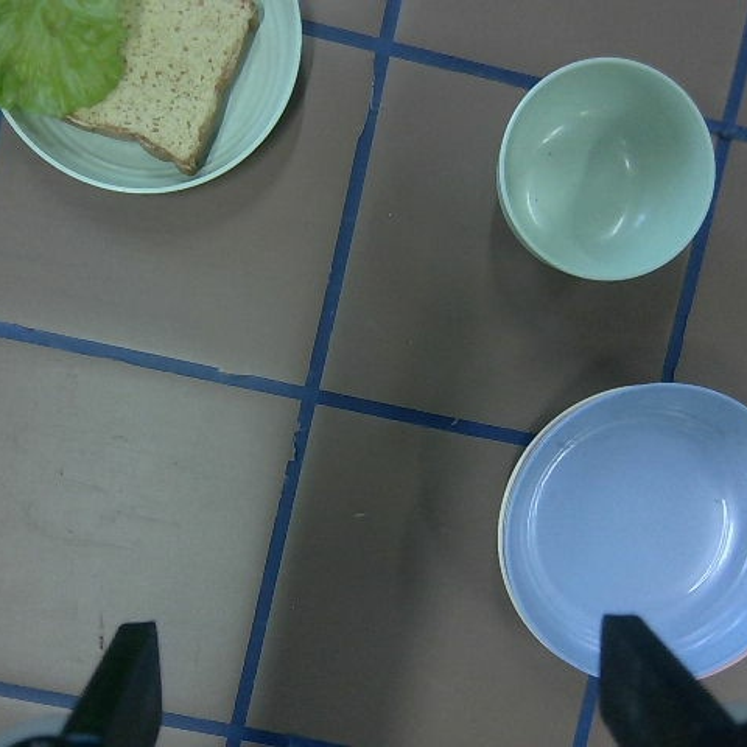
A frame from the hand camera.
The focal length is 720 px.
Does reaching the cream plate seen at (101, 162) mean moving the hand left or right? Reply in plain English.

The cream plate seen at (101, 162)? left.

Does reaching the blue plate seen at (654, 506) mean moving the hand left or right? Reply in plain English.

The blue plate seen at (654, 506)? right.

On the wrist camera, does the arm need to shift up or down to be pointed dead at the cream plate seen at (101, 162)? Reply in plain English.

Up in the wrist-cam view.

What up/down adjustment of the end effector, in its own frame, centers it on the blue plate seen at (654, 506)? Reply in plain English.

Move 0.069 m down.

